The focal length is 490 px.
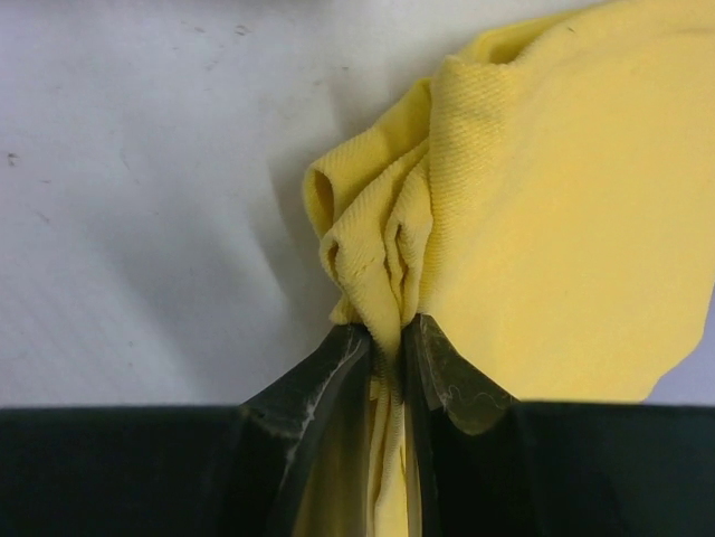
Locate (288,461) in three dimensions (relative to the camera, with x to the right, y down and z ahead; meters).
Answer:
(-0.006, 0.018, 0.045)

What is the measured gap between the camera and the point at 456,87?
12.5 cm

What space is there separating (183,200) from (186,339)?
4.3 centimetres

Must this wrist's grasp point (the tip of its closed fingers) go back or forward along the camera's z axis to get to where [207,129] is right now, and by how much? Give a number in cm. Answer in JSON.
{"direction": "back", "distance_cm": 2.1}

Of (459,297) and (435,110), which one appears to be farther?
(459,297)

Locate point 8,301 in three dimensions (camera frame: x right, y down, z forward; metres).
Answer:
(-0.083, 0.008, 0.121)

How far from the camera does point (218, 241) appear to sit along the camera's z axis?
14.2 cm

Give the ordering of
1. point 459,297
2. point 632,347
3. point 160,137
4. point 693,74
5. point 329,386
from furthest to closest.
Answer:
1. point 632,347
2. point 693,74
3. point 459,297
4. point 160,137
5. point 329,386

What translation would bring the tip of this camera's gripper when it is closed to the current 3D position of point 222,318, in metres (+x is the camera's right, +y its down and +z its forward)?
(-0.050, -0.003, 0.004)

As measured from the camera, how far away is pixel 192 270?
0.465 ft

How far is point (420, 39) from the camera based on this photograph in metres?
0.148

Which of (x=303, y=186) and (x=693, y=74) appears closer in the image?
(x=303, y=186)

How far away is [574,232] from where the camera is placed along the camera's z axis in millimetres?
197

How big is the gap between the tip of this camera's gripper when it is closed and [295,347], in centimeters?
4.0

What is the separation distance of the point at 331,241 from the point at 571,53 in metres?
0.098

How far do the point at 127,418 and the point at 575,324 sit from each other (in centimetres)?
23.0

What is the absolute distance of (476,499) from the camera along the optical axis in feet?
0.159

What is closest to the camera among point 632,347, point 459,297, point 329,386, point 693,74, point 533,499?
point 533,499

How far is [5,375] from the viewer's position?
0.419ft

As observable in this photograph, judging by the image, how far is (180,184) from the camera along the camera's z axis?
13.0cm

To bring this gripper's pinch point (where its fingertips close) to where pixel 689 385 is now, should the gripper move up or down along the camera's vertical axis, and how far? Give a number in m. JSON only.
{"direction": "down", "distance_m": 0.078}

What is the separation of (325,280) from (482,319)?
6.1 cm

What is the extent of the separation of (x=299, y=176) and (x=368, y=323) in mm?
50

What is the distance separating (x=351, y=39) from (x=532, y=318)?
133 millimetres

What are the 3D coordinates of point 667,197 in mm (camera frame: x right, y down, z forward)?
(152, -35, 224)

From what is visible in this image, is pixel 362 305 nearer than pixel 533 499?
No

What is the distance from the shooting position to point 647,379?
11.43 inches
